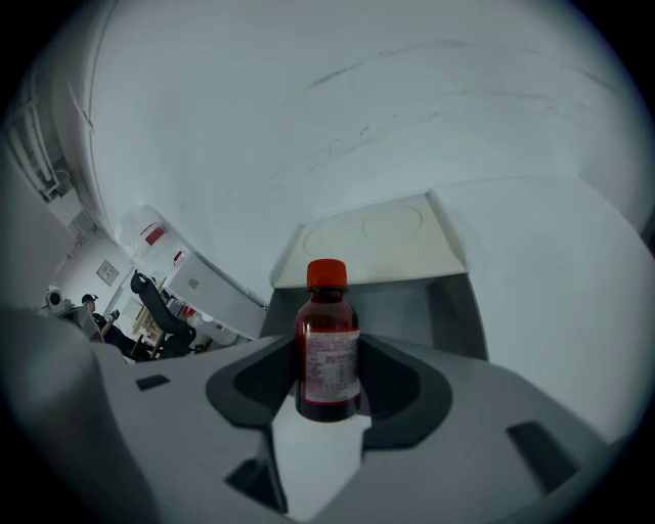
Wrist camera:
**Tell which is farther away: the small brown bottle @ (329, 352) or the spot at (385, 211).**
spot at (385, 211)

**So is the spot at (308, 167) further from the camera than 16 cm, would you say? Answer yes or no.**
Yes.

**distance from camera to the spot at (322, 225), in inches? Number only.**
10.1

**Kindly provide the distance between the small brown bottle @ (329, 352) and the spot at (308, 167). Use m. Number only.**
0.373

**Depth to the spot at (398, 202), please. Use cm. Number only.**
20.8

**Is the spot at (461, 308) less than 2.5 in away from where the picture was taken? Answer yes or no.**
No.

